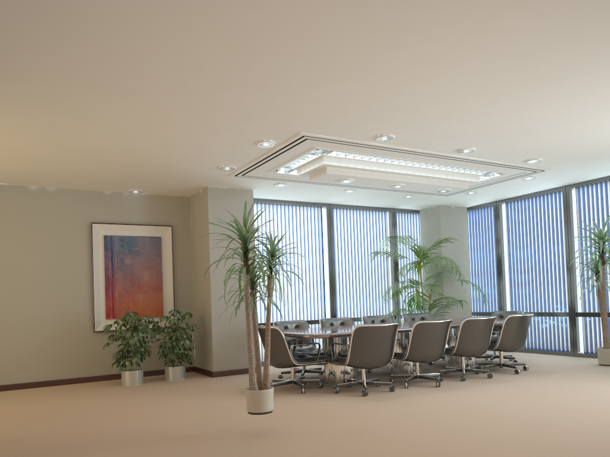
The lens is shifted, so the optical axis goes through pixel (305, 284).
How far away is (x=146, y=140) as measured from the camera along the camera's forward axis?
5.94 metres

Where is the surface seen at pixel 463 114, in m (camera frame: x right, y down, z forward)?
(1.65, -1.77, 5.47)

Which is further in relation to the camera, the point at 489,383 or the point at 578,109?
the point at 489,383

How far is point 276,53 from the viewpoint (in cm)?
398

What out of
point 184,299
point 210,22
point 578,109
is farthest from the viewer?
point 184,299

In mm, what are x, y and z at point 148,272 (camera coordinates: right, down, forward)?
(-2610, -191, 8733)

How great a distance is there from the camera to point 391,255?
1111cm

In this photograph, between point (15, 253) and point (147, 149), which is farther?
point (15, 253)

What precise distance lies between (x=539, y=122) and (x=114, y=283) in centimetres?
650

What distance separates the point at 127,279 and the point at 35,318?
1.47 metres

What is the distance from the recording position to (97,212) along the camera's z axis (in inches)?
331

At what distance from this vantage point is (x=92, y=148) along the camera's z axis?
6177mm

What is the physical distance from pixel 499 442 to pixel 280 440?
175 centimetres

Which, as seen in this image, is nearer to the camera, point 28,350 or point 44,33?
point 44,33

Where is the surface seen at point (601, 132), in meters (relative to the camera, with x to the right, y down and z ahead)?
(3.55, -1.81, 6.29)

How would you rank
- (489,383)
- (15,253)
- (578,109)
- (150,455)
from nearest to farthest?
(150,455)
(578,109)
(489,383)
(15,253)

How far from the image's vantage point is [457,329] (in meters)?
8.28

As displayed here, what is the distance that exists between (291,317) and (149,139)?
482 cm

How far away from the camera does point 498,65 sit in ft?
14.2

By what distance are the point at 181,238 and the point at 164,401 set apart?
3.56m

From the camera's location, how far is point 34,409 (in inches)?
243

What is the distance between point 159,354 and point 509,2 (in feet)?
21.4

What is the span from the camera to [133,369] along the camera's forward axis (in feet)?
25.7
